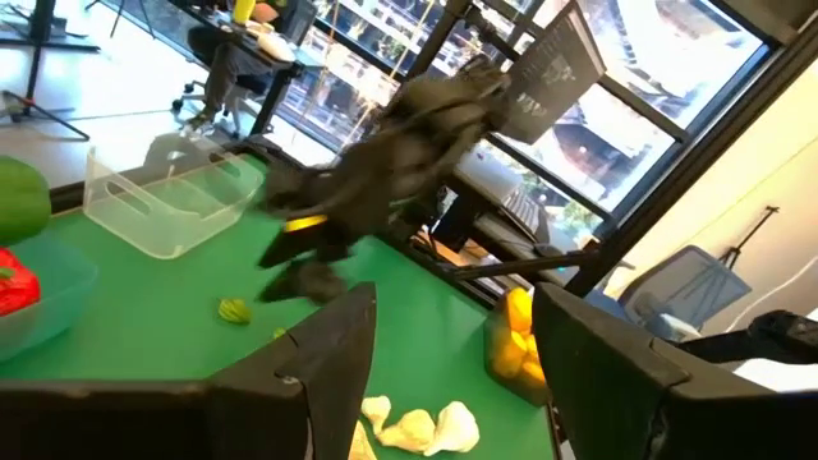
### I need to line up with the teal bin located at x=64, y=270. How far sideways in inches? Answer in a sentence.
Seen from the wrist camera, the teal bin is offset from the fingertips by 12.4in to the left.

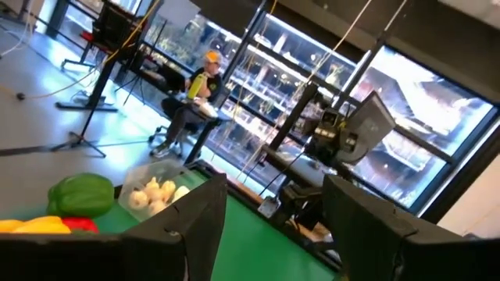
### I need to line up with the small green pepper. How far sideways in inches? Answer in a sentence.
Seen from the wrist camera, the small green pepper is offset from the fingertips by 10.6in to the left.

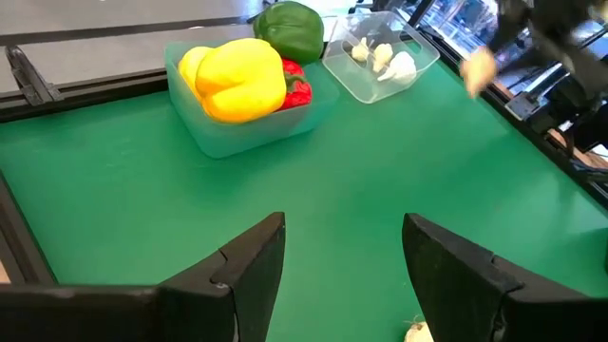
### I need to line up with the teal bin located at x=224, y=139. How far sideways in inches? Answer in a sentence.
Seen from the wrist camera, the teal bin is offset from the fingertips by 3.8in to the left.

